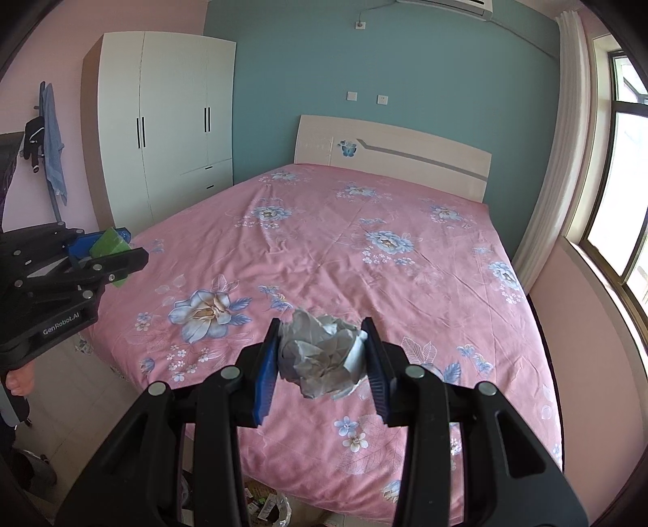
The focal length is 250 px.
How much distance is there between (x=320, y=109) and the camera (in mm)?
2007

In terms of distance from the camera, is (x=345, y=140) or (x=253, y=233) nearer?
(x=253, y=233)

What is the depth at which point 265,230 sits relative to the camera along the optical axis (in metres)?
1.072

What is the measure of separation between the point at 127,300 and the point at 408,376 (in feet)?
2.805

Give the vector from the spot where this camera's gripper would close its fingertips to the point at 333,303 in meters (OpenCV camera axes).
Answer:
(0.035, 0.075, 0.604)

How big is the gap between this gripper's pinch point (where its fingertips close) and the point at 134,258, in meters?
0.141

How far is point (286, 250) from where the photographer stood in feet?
3.088

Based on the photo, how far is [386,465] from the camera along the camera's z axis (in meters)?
0.348

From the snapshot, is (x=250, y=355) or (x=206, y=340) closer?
(x=250, y=355)

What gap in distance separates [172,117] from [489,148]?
2777mm

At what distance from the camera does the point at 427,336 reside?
63.3 centimetres

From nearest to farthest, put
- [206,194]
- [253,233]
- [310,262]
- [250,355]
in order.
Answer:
1. [250,355]
2. [310,262]
3. [253,233]
4. [206,194]

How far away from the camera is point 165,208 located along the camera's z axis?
1.973 meters

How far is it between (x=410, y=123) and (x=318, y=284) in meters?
1.780

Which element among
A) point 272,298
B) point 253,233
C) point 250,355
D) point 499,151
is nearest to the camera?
point 250,355

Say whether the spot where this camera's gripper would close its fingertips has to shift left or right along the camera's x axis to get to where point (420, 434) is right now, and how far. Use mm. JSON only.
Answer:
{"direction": "right", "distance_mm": 26}

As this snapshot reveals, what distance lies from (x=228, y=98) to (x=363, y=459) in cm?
303.3

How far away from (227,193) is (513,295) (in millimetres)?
1637

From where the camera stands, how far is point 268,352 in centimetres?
9.4

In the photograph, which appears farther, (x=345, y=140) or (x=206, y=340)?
(x=345, y=140)

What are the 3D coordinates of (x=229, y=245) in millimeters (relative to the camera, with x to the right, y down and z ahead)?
(-366, -77, 942)

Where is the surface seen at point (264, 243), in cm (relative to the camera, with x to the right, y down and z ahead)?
(-22.6, -8.9, 97.4)

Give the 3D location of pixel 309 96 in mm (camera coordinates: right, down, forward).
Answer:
(-111, -1604, 1966)

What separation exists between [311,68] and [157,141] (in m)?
1.550

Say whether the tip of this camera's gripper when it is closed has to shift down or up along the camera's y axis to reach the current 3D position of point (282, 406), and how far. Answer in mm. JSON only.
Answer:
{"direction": "down", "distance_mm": 254}

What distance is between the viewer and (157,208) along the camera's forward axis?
1.886m

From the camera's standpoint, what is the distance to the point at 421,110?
1.677m
